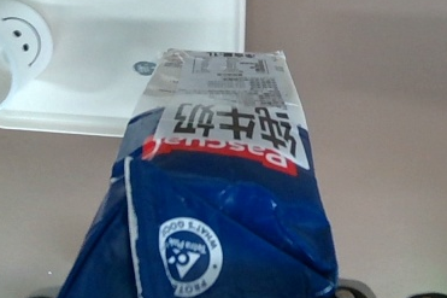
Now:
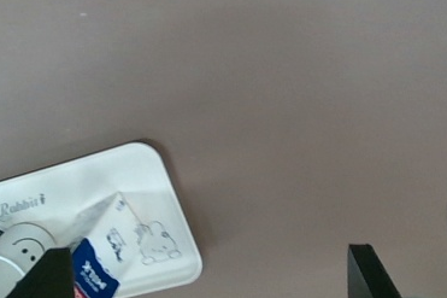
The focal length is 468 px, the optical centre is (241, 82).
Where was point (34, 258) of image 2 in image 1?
[27, 48]
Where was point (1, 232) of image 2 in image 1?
out of view
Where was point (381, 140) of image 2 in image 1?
out of view
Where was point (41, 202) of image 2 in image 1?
out of view
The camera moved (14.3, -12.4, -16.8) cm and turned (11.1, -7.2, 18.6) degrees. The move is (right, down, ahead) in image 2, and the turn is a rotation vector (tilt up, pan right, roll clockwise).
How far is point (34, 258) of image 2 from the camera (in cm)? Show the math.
In image 1: (27, 48)
Lens distortion: small
Corrected for the turn = (27, 48) rotated by (-11.1, 7.2, -18.6) degrees = (105, 196)
Parallax in x = 105 − 34 = 71 px
Pixels from centre = 105 − 241 = -136 px
Depth = (focal length × move right − pixels from centre × move ahead) ÷ parallax = (468 × 14.3 − (-136) × (-16.8)) ÷ 71 = (6692.4 − 2284.8) ÷ 71 = 4407.6 ÷ 71 = 62.1 cm
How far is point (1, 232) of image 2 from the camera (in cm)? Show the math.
In image 1: out of view, so can't triangulate
Estimated depth ≈ 65.9 cm
